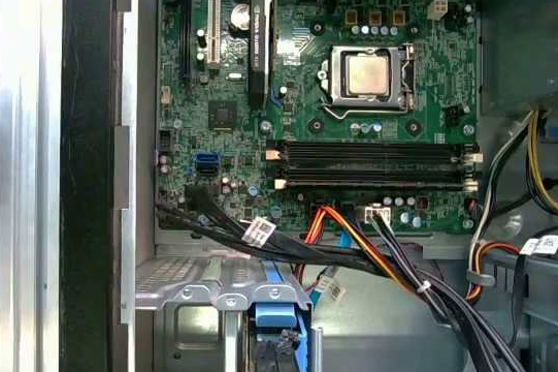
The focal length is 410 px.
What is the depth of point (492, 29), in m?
0.313
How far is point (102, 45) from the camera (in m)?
0.151
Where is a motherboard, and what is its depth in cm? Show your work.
Position in the image: (319, 68)
Edges: (159, 89), (479, 89)
Size in pixels = 479 - 159 = 320 px
Actual size ≈ 24.8 cm
Depth = focal length * actual size / size in pixels = 410 * 24.8 / 320 = 31.8 cm
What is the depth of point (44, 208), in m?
0.323
